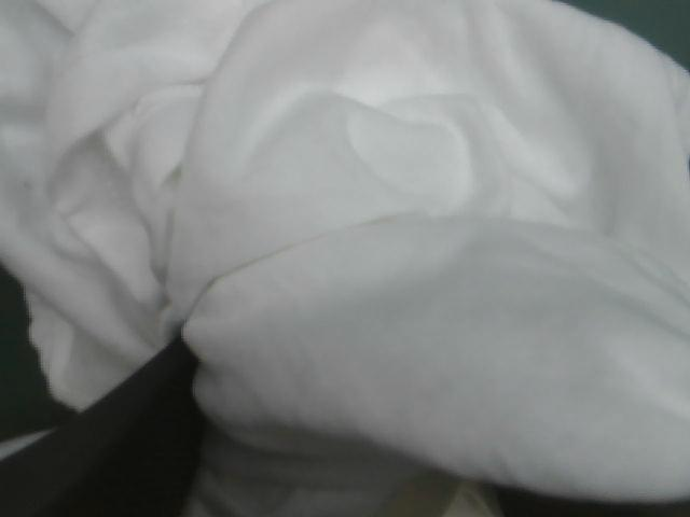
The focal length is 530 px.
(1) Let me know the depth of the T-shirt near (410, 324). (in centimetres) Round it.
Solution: 9 centimeters
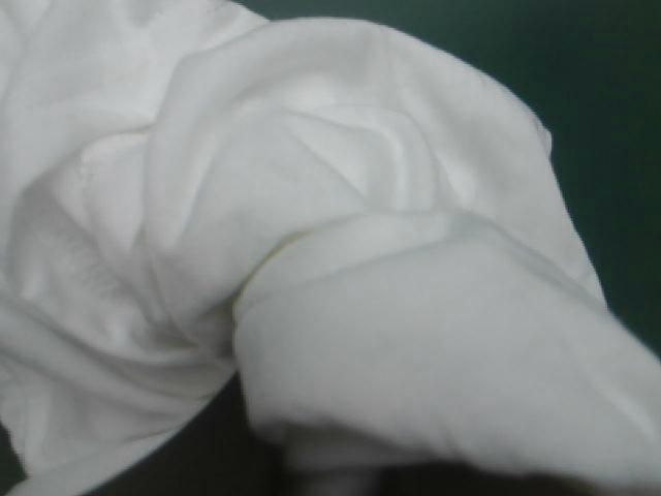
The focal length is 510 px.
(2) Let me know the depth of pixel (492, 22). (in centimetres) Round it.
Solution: 17 centimeters
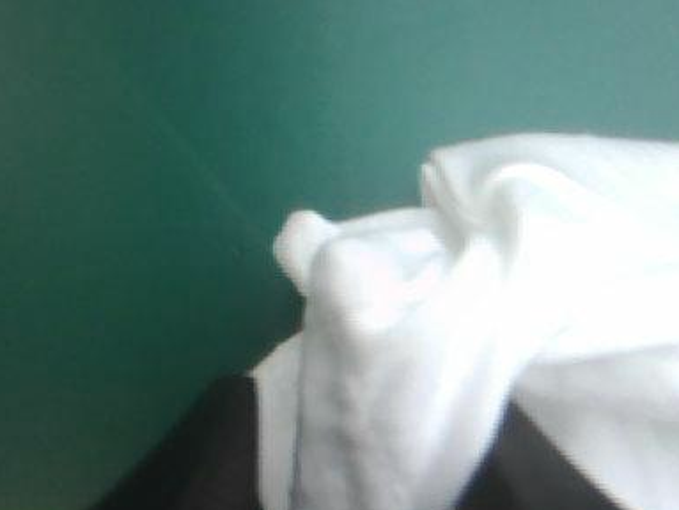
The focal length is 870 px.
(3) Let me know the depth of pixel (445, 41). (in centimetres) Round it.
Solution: 18 centimeters
